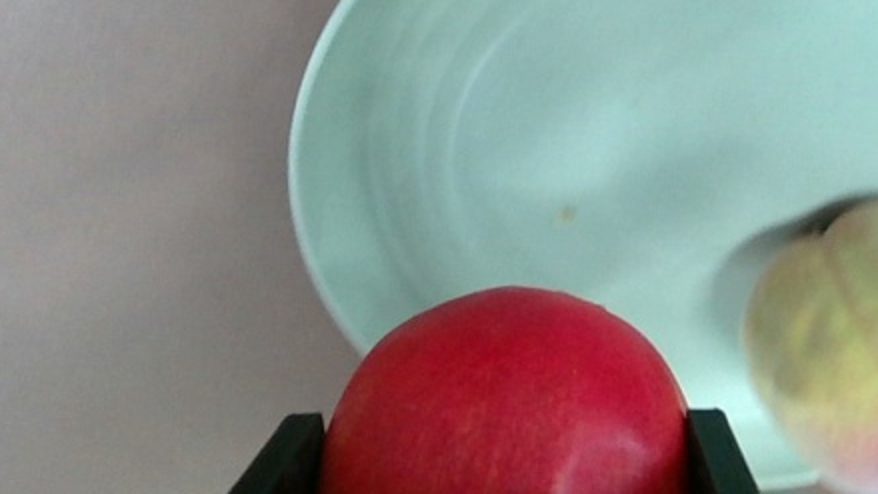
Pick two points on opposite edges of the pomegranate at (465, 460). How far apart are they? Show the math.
True size: about 6.3 cm
Edges: (325, 460), (685, 460)
Size in pixels = 685 - 325 = 360 px
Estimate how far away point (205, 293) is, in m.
0.28
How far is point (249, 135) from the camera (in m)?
0.23
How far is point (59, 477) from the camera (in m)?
0.36
